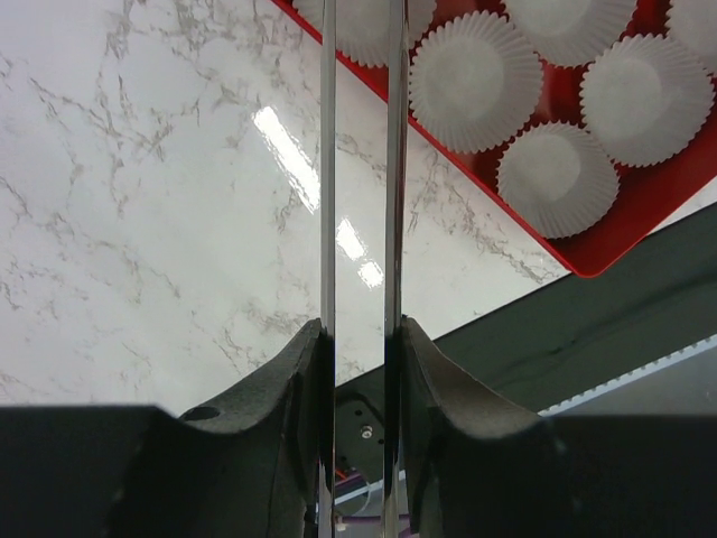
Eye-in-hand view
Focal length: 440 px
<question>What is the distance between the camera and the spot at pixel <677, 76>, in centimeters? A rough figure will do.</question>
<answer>Around 25 centimeters.</answer>
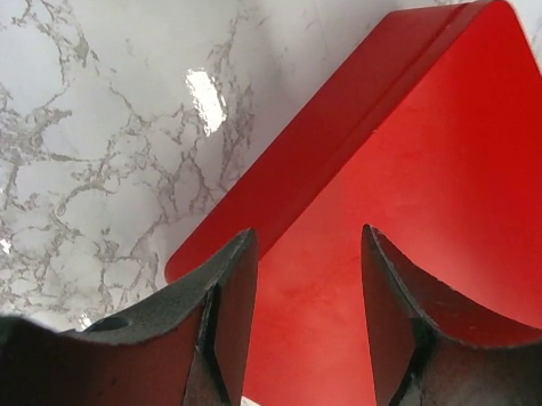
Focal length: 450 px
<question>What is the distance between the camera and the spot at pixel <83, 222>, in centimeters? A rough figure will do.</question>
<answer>Around 21 centimeters.</answer>
